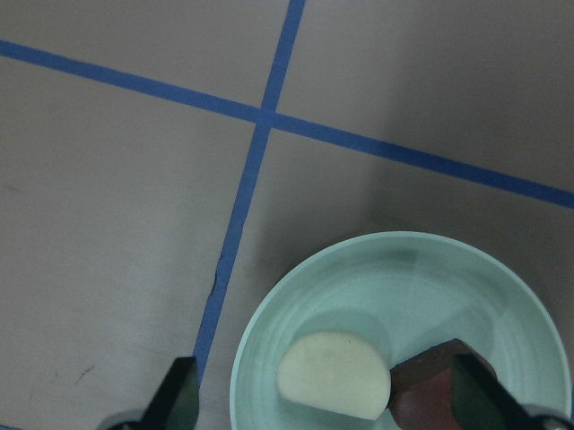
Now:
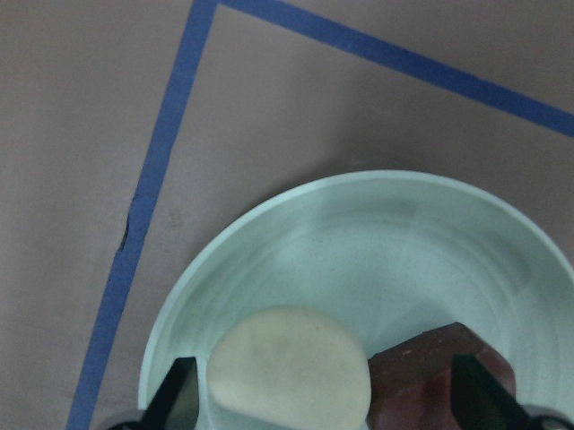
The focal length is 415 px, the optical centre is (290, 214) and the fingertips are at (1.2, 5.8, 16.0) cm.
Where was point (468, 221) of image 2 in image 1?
[455, 263]
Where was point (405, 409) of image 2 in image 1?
[418, 399]
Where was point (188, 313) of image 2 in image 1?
[260, 338]
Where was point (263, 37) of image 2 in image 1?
[303, 147]
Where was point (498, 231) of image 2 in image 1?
[478, 269]
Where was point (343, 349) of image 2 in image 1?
[367, 355]
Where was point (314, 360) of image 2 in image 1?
[349, 363]
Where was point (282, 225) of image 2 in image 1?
[322, 272]
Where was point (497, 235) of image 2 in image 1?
[478, 272]
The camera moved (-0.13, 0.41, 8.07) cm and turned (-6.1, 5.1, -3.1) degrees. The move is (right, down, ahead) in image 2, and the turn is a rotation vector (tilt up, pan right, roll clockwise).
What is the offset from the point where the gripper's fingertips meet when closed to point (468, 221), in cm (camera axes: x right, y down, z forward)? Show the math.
Match in image 1: (455, 263)
Lens distortion: small
Corrected for the turn = (455, 263) rotated by (6.1, -5.1, 3.1) degrees = (411, 225)
Parallax in x = 411 - 468 = -57 px
Pixels from centre = 411 - 290 = 121 px
Depth = (focal length · move right - pixels from centre · move ahead) / parallax = (415 · (-0.13) - 121 · 8.07) / (-57) = (-53.95 - 976.47) / (-57) = -1030.42 / (-57) = 18.1 cm
Right of the camera = (x - centre x) · depth / focal length = (468 - 290) · 18.1 / 415 = 7.8 cm
Down from the camera = (y - centre y) · depth / focal length = (221 - 214) · 18.1 / 415 = 0.3 cm
From the fingertips = (right, down, depth) - fingertips = (7.8, 0.3, 18.1) - (1.2, 5.8, 16.0) = (6.6, -5.5, 2.1) cm
Between the fingers? no
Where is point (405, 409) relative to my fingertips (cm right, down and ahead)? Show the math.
Match in image 1: (418, 399)
Lens distortion: small
Corrected for the turn = (418, 399) rotated by (6.1, -5.1, 3.1) degrees = (366, 350)
Parallax in y = 350 - 409 = -59 px
Pixels from centre = 350 - 214 = 136 px
Depth = (focal length · move down - pixels from centre · move ahead) / parallax = (415 · 0.41 - 136 · 8.07) / (-59) = (170.15 - 1097.52) / (-59) = -927.37 / (-59) = 15.7 cm
Right of the camera = (x - centre x) · depth / focal length = (405 - 290) · 15.7 / 415 = 4.4 cm
Down from the camera = (y - centre y) · depth / focal length = (409 - 214) · 15.7 / 415 = 7.4 cm
From the fingertips = (right, down, depth) - fingertips = (4.4, 7.4, 15.7) - (1.2, 5.8, 16.0) = (3.2, 1.6, -0.3) cm
Between the fingers? maybe
